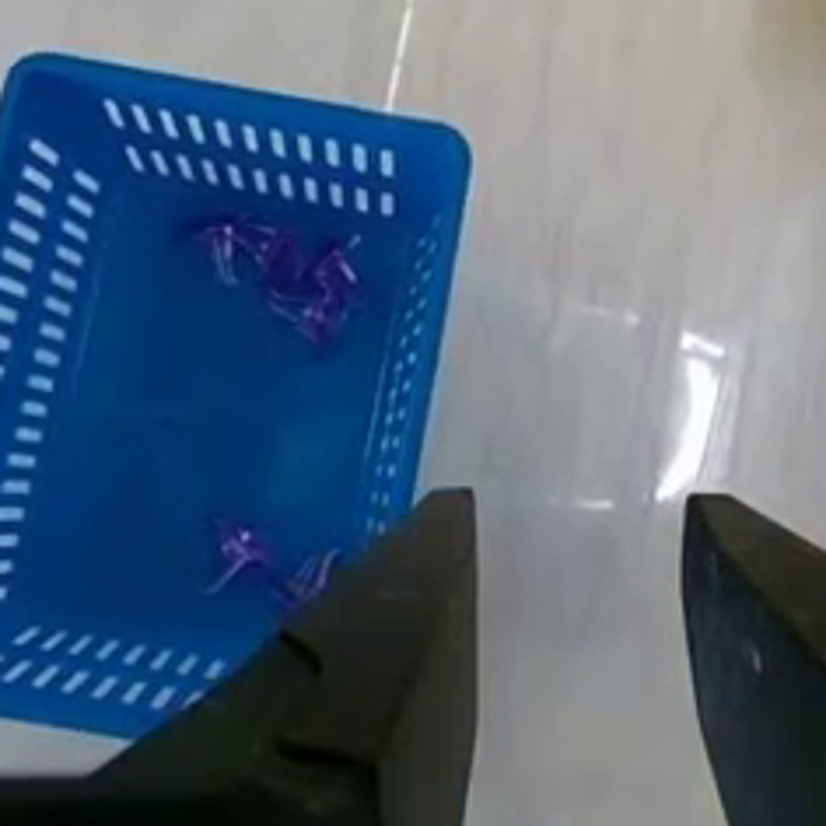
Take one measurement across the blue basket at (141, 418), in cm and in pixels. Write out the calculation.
Real span ≈ 15.1 cm
Edges: (109, 731), (233, 89)
Span in pixels = √((233 − 109)² + (731 − 89)²) = 654 px
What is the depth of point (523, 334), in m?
0.325
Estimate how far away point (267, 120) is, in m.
0.277
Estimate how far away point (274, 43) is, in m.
0.334
